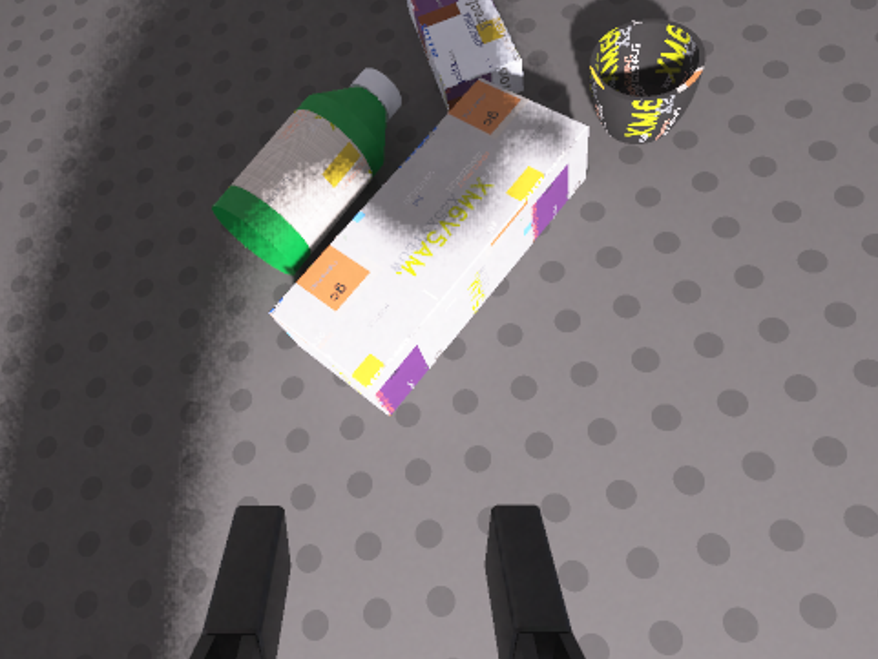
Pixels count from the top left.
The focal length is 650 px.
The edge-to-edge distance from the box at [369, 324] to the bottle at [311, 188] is 2.1 cm.
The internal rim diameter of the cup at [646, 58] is 5.1 cm.
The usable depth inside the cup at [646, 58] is 3.7 cm.
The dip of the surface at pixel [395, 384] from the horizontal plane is 90°.
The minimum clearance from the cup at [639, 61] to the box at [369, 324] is 2.3 cm.
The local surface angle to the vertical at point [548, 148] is 90°.
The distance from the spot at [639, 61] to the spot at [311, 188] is 20.2 cm.
